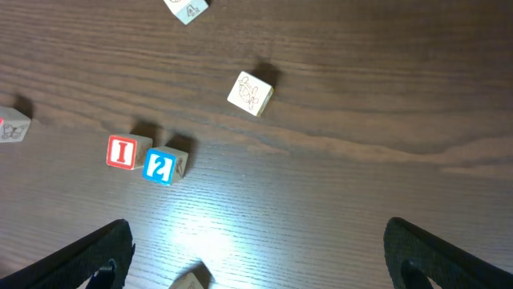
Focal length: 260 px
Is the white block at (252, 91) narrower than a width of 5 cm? Yes
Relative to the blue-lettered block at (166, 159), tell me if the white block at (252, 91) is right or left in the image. Right
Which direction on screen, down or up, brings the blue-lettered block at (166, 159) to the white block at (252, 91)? Up
